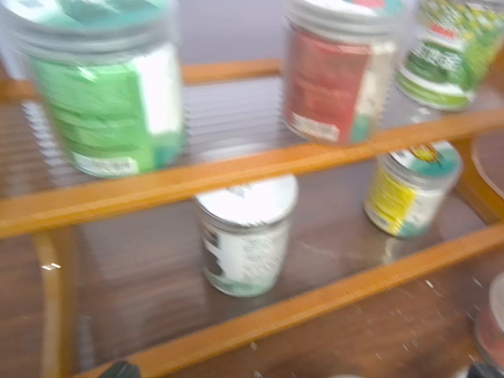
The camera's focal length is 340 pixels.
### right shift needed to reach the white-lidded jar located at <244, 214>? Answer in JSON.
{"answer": false}

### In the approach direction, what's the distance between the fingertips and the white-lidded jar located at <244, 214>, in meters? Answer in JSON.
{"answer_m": 0.152}

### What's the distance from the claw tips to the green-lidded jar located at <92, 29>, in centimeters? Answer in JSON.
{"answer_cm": 15.8}

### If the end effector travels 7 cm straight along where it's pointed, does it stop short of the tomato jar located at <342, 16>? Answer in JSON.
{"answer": true}

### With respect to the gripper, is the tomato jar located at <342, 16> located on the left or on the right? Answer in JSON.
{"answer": "right"}

